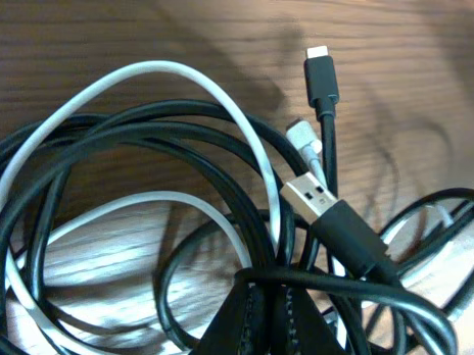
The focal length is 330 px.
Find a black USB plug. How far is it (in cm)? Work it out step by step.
Location: (354, 244)
Endpoints: (327, 247), (359, 216)
Size in pixels = sqrt((359 - 327)**2 + (247 - 216)**2) = 45 px
Physical size ~ 1.3 cm
Distance from the camera = focal length * physical size / size in pixels = 330 * 1.3 / 45 = 9.5 cm
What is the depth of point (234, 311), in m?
0.074
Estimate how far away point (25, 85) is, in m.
0.098
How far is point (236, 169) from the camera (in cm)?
13.4
